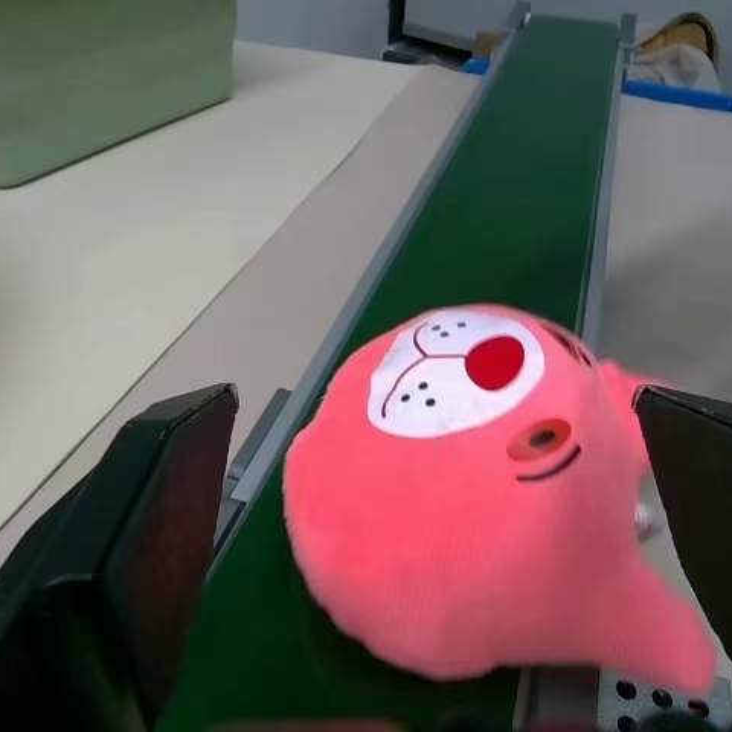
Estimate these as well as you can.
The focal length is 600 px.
required jaw opening for the toy ... 8.3 cm
